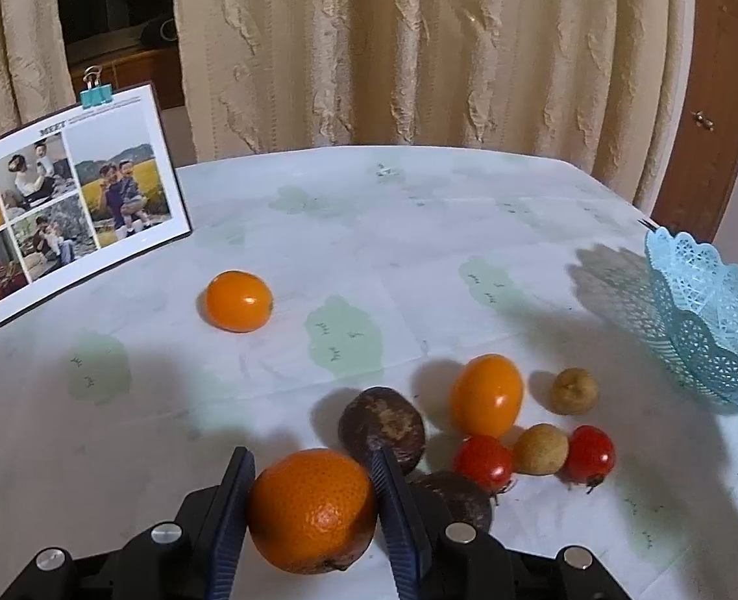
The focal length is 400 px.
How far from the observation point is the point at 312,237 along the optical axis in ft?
1.04

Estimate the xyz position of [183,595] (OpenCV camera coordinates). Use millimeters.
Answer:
(-33, 54, 53)

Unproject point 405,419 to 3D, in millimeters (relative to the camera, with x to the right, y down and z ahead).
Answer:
(17, 52, 169)

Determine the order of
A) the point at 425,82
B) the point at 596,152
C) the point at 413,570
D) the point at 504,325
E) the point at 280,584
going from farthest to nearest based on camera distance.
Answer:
the point at 596,152, the point at 425,82, the point at 504,325, the point at 280,584, the point at 413,570

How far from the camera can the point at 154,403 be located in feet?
0.60

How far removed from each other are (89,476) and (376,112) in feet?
2.17

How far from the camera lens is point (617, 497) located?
0.16m

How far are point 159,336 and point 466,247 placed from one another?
244 mm

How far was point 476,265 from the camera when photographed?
30.7cm

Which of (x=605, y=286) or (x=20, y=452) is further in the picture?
(x=605, y=286)

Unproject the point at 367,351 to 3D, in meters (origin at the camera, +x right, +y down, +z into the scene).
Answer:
(-0.001, 0.029, 0.227)

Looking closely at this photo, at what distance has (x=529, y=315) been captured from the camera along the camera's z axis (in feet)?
0.88

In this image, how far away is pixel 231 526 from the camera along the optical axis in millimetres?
77

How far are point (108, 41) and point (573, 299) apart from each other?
2.707 feet

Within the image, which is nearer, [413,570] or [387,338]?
[413,570]

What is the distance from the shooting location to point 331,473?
0.10 m

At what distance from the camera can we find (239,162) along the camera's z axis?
39.1cm

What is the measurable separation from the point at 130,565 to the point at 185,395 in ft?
0.48

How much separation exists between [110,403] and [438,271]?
238 millimetres

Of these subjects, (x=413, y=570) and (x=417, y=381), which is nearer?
(x=413, y=570)

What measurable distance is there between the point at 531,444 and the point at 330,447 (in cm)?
9.5

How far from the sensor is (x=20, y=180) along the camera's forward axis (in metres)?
0.21

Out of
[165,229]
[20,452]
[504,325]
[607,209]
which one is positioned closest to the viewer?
[20,452]
